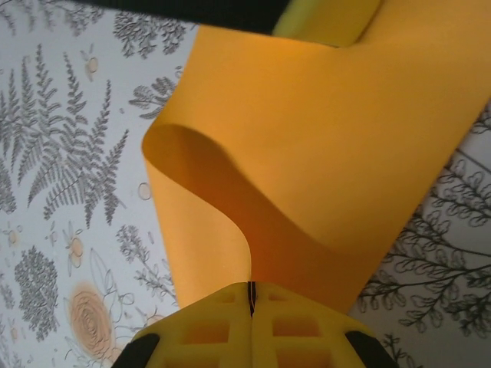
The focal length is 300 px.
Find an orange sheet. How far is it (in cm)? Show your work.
Position in the image: (294, 151)
Endpoints: (145, 156), (449, 156)
Apparent size = 449 - 145 = 304 px
True size: about 9.5 cm
Depth = focal length * true size / apparent size = 300 * 9.5 / 304 = 9.4 cm
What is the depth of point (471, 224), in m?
0.077
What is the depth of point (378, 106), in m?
0.082
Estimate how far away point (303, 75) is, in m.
0.093
